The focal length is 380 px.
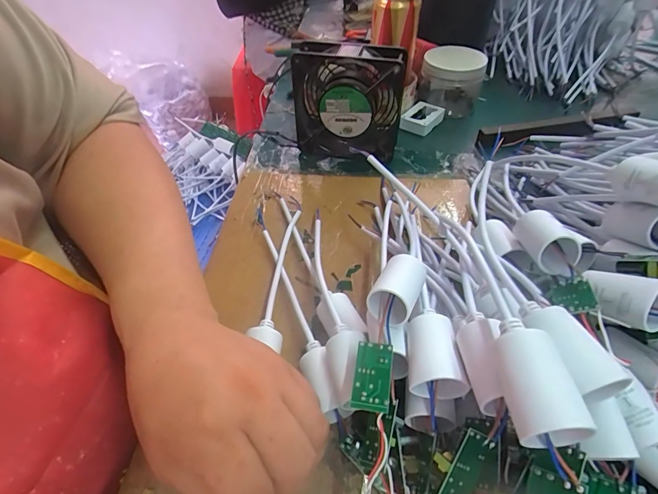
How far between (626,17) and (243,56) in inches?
43.74

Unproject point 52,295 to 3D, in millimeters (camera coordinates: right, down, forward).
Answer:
(-167, 29, 231)

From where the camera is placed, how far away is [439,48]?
0.542 meters

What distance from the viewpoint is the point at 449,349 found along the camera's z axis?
21.4 cm

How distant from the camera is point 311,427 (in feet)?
0.661

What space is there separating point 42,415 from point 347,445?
0.564 ft

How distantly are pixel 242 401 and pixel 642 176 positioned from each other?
270 millimetres

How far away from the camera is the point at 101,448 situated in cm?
22.4

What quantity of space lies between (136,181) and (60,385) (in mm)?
151

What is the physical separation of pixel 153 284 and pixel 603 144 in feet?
1.335

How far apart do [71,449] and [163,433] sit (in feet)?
0.232

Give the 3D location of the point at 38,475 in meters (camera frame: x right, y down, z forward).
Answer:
(-0.148, 0.116, 0.194)

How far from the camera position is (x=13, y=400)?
0.195 meters

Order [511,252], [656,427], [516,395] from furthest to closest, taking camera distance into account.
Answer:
1. [511,252]
2. [656,427]
3. [516,395]

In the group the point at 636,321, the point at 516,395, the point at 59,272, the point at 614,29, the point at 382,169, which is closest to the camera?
the point at 516,395

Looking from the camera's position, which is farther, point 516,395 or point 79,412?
point 79,412

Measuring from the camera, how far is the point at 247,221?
39.7 cm

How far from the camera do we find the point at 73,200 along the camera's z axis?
0.276 metres

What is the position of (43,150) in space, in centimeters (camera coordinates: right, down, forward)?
(-20.1, -6.8, 26.8)

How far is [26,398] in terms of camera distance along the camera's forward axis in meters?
0.198

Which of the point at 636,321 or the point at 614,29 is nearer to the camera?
the point at 636,321

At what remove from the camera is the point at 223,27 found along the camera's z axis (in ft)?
5.944

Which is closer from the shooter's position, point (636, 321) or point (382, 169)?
point (636, 321)
